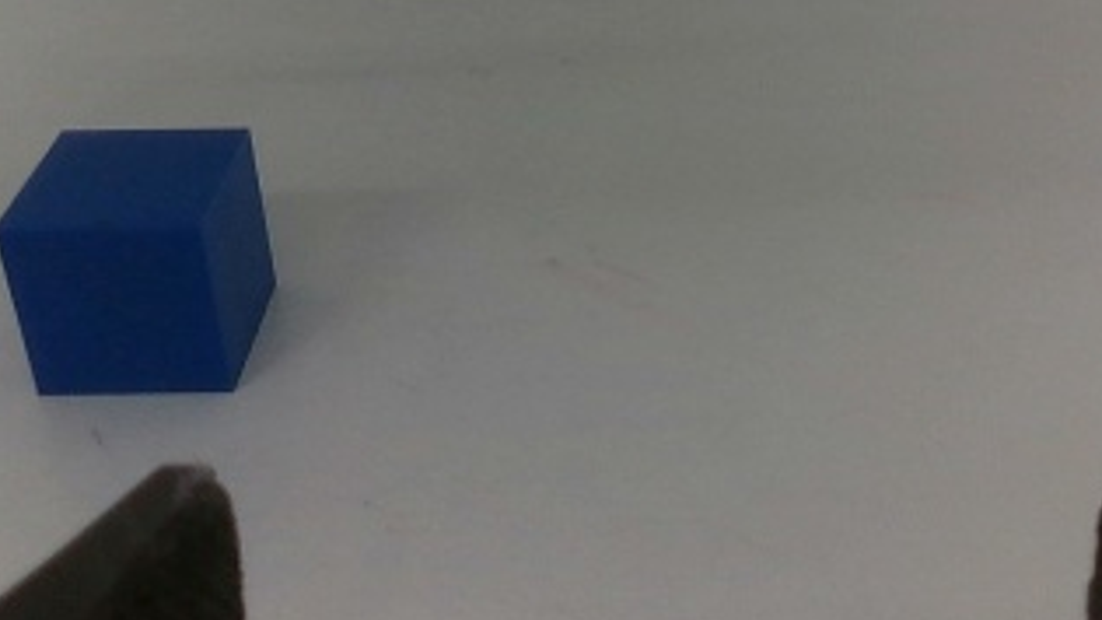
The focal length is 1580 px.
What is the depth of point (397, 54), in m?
0.584
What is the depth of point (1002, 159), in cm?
50.0
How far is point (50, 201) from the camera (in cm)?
39.8
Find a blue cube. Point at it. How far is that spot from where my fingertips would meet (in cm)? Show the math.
Where the fingertips would meet: pixel (673, 569), depth ≈ 11.9 cm
Blue cube: pixel (138, 264), depth ≈ 39.1 cm
Forward = object depth − fingertip depth = 39.1 − 11.9 = 27.2 cm
Right of the fingertips ≈ -11.7 cm
Down from the fingertips ≈ -0.3 cm
Straight-line distance = √(forward² + right² + down²) = √(27.2² + (-11.7)² + (-0.3)²) = 29.6 cm
